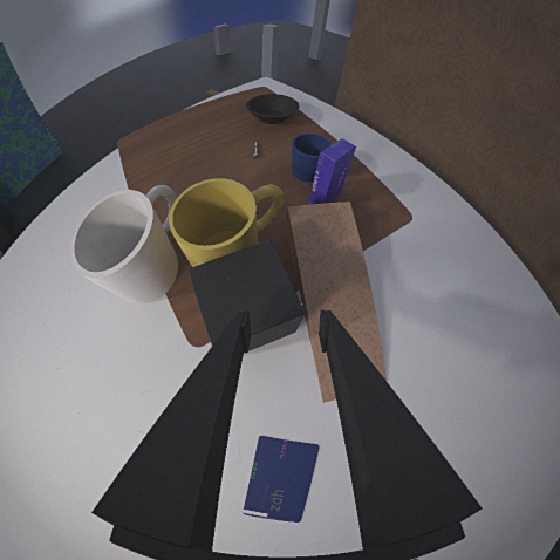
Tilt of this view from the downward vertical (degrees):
22°
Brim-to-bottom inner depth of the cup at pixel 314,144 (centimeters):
4.2cm
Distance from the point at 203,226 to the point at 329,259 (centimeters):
12.4cm
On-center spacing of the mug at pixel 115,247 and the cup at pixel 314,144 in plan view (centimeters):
22.6cm
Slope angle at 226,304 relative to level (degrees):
0°
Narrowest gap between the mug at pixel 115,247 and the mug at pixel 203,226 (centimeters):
1.3cm
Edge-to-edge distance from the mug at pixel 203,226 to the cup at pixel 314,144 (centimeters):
6.6cm
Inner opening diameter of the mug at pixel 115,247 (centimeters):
7.3cm
